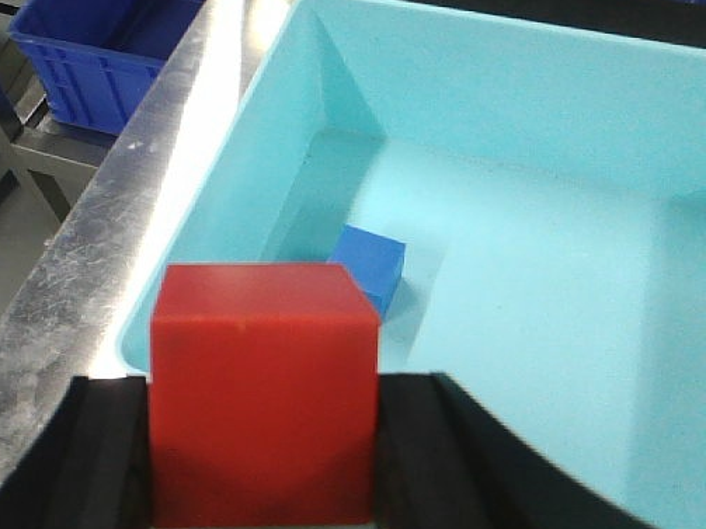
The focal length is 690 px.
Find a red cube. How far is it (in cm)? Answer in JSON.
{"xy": [264, 399], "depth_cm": 10.2}
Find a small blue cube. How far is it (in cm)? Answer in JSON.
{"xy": [369, 264], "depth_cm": 35.3}
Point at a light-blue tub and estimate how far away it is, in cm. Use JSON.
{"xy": [230, 159], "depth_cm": 33.5}
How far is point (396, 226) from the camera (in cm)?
40.3
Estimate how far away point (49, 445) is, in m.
0.09
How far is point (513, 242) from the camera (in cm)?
38.9
